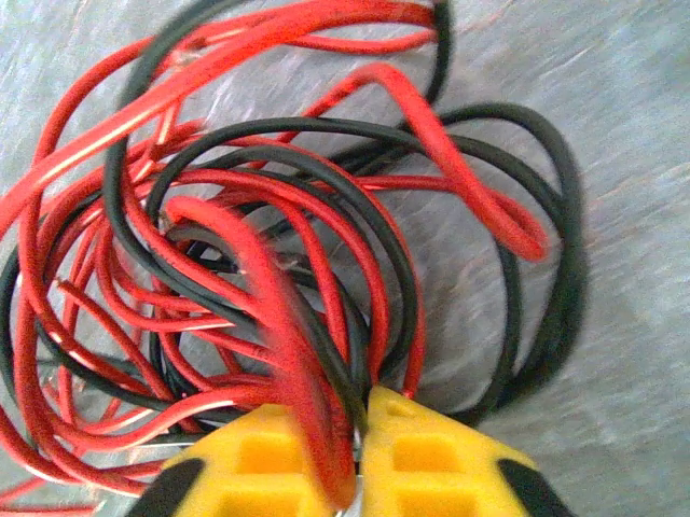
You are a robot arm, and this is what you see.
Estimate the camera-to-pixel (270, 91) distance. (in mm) 125
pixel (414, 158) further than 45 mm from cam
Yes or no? Yes
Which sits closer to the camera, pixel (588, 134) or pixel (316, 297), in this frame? pixel (588, 134)
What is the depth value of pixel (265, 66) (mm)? 125
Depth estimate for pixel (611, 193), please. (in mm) 86
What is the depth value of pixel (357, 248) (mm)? 97
